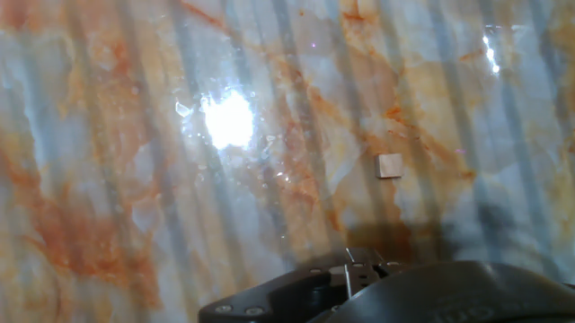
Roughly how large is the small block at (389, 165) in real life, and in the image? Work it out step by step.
Actual size ≈ 2.3 cm
Endpoints: (375, 165), (402, 165)
Size in pixels = 402 - 375 = 27 px
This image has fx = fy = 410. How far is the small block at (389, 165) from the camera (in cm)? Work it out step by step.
Distance = focal length * actual size / size in pixels = 410 * 2.3 / 27 = 34.9 cm
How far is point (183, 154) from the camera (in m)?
0.362
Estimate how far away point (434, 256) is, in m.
0.366
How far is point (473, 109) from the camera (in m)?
0.368
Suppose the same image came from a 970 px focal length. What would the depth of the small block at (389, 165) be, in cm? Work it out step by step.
Distance = focal length * actual size / size in pixels = 970 * 2.3 / 27 = 82.6 cm
